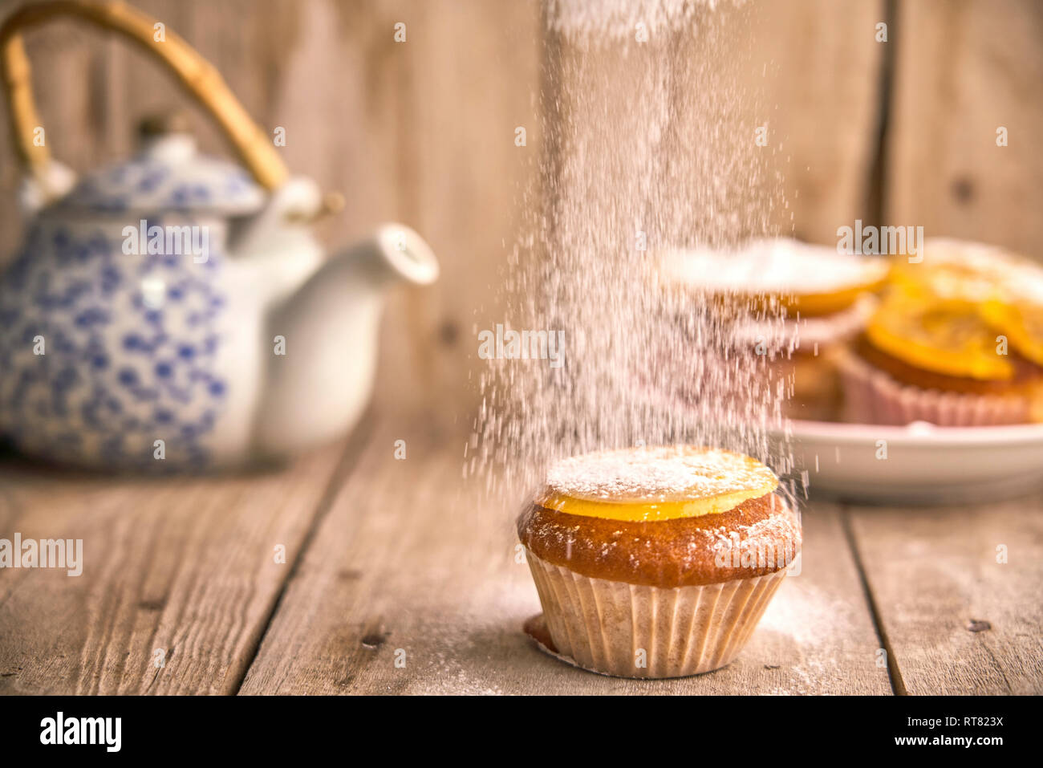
The image puts the candied orange slice at 656,483 at a depth of 431 mm.
When the teapot spout at 332,341 and the muffin at 657,556 are compared by camera distance, the farther is the teapot spout.
distance from the candied orange slice at 656,483 to the teapot lid at 166,180 is roughly 242 mm
